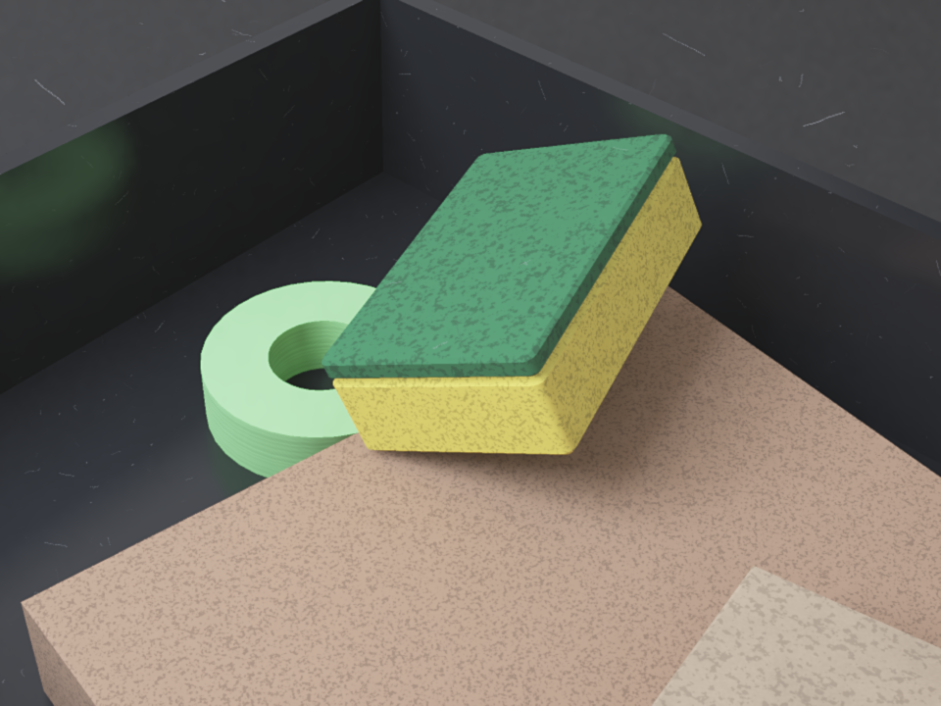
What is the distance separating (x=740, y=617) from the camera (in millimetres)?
313

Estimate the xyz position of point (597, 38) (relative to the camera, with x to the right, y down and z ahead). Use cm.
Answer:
(5.4, -13.4, 64.0)

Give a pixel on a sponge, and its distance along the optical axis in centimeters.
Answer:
(518,300), 36.2 centimeters

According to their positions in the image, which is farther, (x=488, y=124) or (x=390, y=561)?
(x=488, y=124)

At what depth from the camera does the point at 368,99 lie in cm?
52.7

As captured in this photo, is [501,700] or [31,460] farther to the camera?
[31,460]

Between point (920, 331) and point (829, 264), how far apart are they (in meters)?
0.03

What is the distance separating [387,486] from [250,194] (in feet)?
0.52

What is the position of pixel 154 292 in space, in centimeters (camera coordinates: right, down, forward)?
(-10.3, -2.0, 48.7)

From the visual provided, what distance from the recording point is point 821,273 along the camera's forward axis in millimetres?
437

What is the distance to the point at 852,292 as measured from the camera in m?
0.43

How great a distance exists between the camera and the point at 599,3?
0.67m

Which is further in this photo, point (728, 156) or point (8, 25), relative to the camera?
point (8, 25)

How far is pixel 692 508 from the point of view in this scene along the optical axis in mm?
377

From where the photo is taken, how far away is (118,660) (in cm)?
33.7

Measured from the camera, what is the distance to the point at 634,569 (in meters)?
0.36

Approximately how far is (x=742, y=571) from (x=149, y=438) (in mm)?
181

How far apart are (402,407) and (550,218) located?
6.4cm
